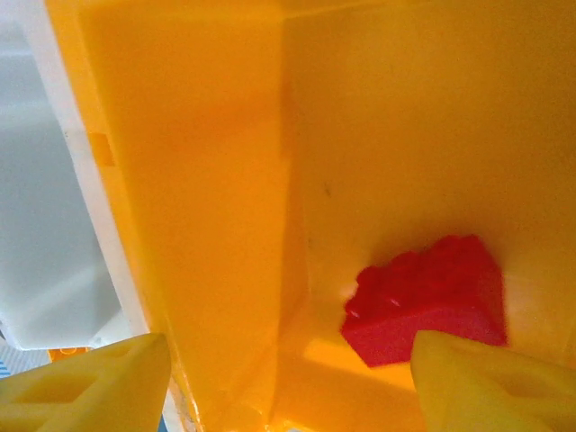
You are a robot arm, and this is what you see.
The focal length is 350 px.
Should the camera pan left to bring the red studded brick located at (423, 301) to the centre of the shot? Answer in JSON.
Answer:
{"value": "no"}
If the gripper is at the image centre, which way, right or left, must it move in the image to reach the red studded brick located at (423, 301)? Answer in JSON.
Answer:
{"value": "right"}
